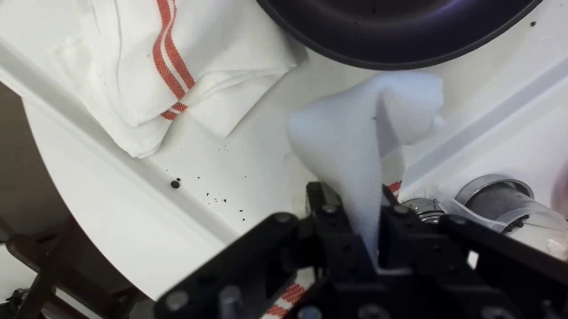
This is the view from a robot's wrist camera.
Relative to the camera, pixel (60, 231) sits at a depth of 84 centimetres.
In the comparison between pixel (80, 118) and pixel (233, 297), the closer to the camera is pixel (233, 297).
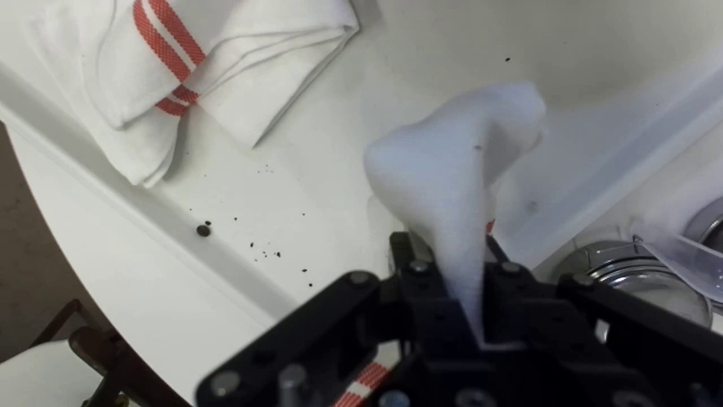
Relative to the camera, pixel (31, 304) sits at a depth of 136 centimetres.
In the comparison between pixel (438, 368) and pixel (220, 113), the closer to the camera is pixel (438, 368).
